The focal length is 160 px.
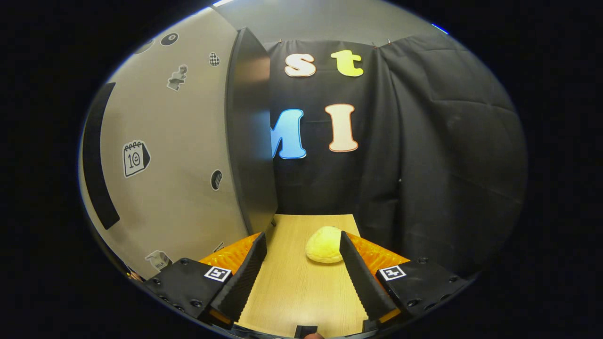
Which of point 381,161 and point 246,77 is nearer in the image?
point 246,77

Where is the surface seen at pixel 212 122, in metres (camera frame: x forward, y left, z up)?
(0.251, 0.185, 0.118)

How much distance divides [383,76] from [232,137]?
3.026ft

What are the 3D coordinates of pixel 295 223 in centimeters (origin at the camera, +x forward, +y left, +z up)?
(71.2, 3.5, -29.0)

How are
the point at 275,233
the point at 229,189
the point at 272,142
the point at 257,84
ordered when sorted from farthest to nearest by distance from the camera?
the point at 272,142
the point at 275,233
the point at 257,84
the point at 229,189

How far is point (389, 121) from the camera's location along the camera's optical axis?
67.0 cm

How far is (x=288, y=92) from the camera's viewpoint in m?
0.725

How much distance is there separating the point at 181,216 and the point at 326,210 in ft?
2.549

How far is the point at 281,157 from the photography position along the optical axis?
0.797 m

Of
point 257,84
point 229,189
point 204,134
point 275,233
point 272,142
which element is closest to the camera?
point 204,134

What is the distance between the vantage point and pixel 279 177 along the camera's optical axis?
2.691 feet

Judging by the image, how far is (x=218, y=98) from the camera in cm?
25.3

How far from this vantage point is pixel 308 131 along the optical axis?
766 mm

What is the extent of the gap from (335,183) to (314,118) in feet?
1.370

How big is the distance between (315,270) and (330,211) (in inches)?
19.15

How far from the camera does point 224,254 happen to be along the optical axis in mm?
88

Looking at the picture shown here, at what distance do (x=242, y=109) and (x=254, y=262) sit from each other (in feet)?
1.284

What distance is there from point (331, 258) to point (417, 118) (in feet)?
2.490

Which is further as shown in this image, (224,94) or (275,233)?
(275,233)

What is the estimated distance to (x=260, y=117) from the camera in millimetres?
492

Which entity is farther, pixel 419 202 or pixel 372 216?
pixel 372 216

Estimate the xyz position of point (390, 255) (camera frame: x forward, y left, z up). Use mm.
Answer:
(82, -66, -71)

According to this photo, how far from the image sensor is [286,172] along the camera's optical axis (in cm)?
81.4
